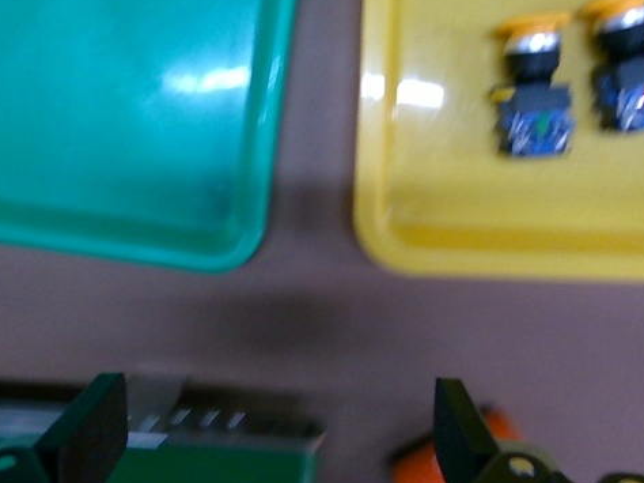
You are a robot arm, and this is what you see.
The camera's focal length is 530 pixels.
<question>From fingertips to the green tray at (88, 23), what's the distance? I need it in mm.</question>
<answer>248 mm</answer>
